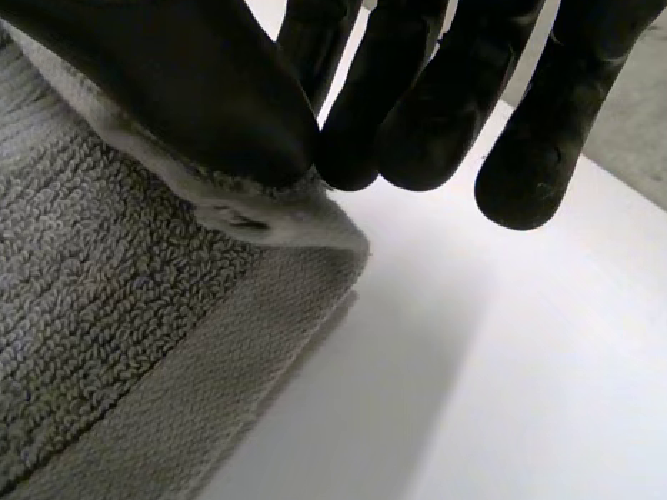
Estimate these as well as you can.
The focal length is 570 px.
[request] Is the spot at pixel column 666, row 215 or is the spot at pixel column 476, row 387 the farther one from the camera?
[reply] That's the spot at pixel column 666, row 215.
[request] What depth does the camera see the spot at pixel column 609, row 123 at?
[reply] Estimated at 46.5 centimetres.
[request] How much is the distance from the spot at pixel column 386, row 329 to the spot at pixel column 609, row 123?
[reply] 36.6 centimetres
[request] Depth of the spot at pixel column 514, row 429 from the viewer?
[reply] The spot at pixel column 514, row 429 sits about 19.6 centimetres away.
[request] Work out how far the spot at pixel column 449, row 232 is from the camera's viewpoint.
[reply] 27.3 centimetres.
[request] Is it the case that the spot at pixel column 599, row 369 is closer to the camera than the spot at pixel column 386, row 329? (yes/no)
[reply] no
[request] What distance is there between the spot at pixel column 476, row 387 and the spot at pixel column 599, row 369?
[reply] Around 8.1 centimetres.
